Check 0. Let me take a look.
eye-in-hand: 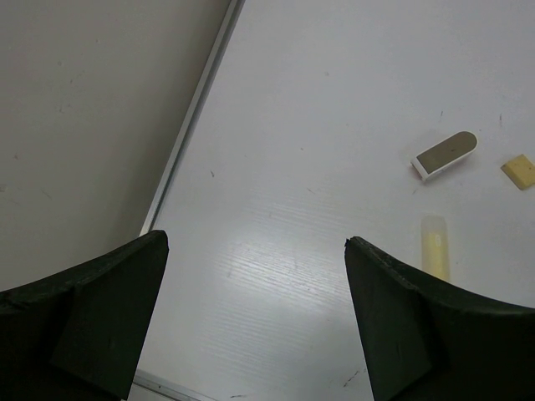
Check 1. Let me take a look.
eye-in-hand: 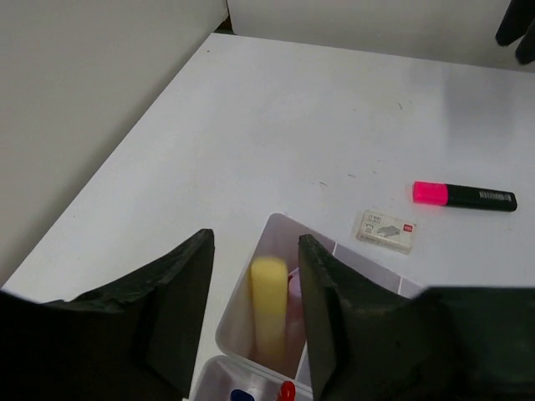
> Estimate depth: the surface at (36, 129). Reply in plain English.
360mm or so.
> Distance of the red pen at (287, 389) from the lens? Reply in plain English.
About 175mm from the camera.
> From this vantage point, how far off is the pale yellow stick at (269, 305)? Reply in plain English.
Estimated at 197mm.
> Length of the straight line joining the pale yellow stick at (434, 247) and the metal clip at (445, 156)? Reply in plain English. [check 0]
96mm
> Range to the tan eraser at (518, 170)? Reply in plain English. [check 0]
345mm.
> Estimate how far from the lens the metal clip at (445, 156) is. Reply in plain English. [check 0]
I'd say 340mm.
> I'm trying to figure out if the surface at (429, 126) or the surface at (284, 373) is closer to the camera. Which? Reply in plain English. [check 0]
The surface at (284, 373).
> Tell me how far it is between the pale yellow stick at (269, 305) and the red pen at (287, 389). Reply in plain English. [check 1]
I'd say 46mm.
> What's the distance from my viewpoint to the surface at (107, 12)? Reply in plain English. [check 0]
That's 329mm.
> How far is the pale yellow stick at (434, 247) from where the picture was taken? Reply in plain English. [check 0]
Roughly 346mm from the viewpoint.
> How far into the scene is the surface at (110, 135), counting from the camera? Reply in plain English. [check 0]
The depth is 368mm.
